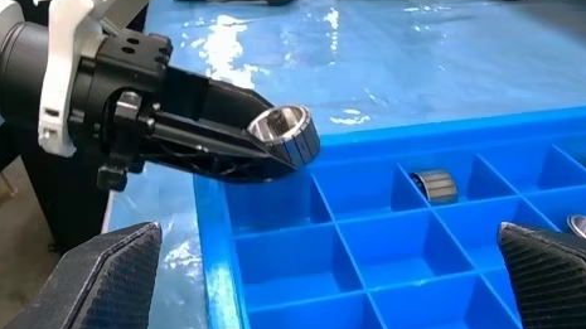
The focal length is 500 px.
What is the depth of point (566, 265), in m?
0.081
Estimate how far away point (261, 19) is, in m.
0.725
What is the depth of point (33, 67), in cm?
22.6
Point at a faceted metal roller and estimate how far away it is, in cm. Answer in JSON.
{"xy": [435, 183], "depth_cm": 28.3}
